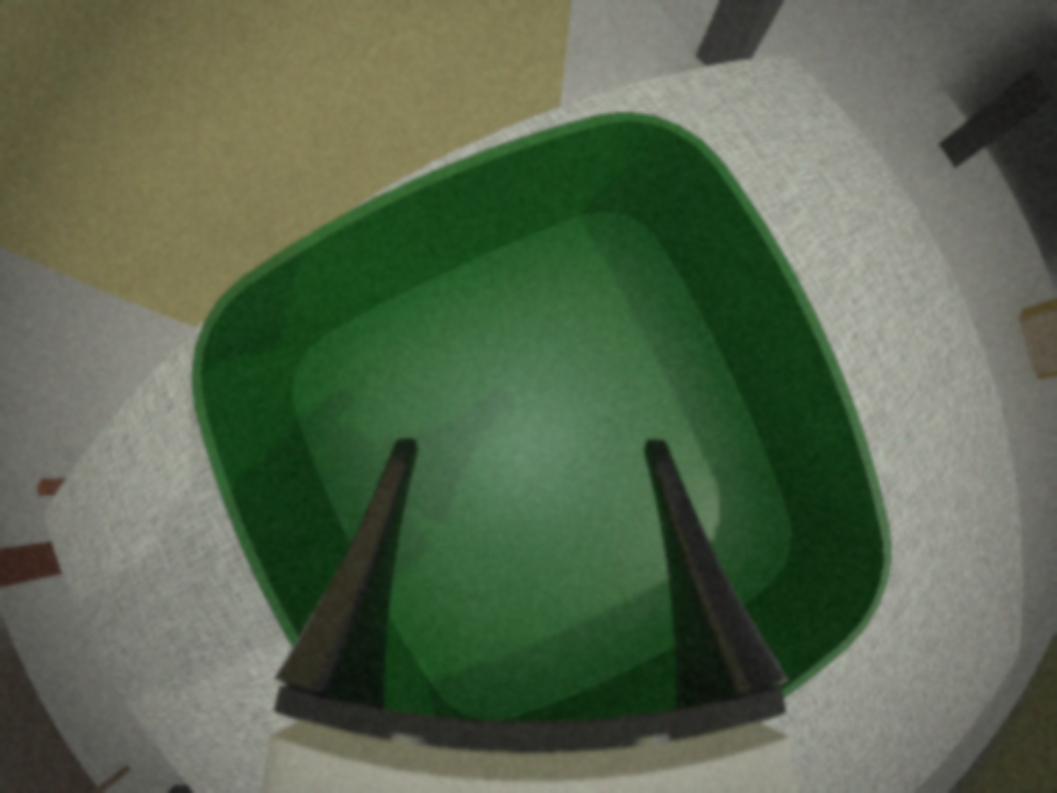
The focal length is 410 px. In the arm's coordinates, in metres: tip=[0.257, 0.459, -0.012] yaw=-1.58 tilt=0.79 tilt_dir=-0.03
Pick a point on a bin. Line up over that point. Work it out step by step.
Bin: at (546, 420)
Where the gripper would land, going straight down: (528, 444)
Gap right in the picture ≈ 0.008 m
Gap up in the picture ≈ 0.010 m
Picture right, in the arm's axes = (cos(yaw), sin(yaw)) = (cos(-1.58), sin(-1.58)) = (-0.009, -1.000)
Picture up, in the arm's axes = (-sin(yaw), cos(yaw)) = (1.000, -0.009)
Move = gap right × picture right + gap up × picture up = 0.008 × (-0.009, -1.000) + 0.010 × (1.000, -0.009) = (0.010, -0.008) m
New position = tip + move = (0.257, 0.459) + (0.010, -0.008) = (0.267, 0.451) m
Length of the move = √(0.010² + (-0.008)²) = 0.013 m
Lined up before moving (within 0.02 m)? 0.013 < 0.02, so yes
